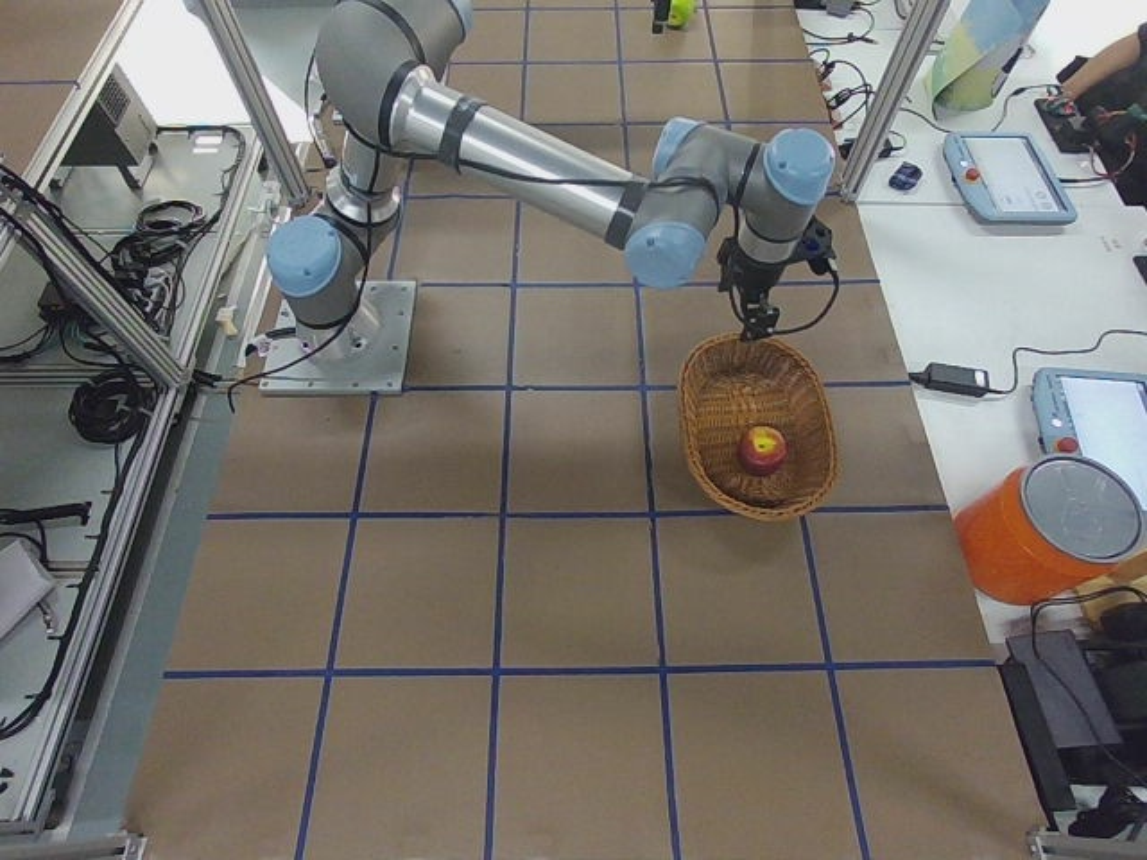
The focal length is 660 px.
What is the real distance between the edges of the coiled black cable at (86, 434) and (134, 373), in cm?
20.8
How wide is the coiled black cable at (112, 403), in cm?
22.0
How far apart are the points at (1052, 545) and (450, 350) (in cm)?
98.6
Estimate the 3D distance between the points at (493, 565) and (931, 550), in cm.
67.9
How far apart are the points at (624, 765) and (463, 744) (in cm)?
22.0
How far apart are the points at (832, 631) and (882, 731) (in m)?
0.140
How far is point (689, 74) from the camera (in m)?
1.635
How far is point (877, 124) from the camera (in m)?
1.247
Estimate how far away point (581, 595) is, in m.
1.000
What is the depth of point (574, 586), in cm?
100.6
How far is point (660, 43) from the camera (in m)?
1.704
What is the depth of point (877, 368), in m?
1.194
